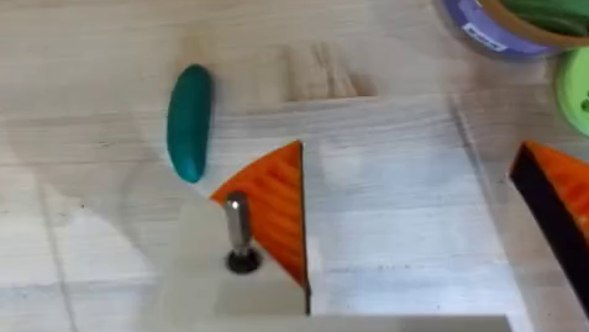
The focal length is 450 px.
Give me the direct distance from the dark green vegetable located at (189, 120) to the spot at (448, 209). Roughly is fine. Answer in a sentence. The spot at (448, 209) lies at a distance from the dark green vegetable located at (189, 120) of about 22 cm.
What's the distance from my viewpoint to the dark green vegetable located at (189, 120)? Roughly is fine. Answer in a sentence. The z-distance from the camera to the dark green vegetable located at (189, 120) is 34 cm.
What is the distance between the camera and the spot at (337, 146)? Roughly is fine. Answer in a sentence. The estimated depth of the spot at (337, 146) from the camera is 37 cm.
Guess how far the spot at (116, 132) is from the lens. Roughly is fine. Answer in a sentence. The distance between the lens and the spot at (116, 132) is 38 cm.
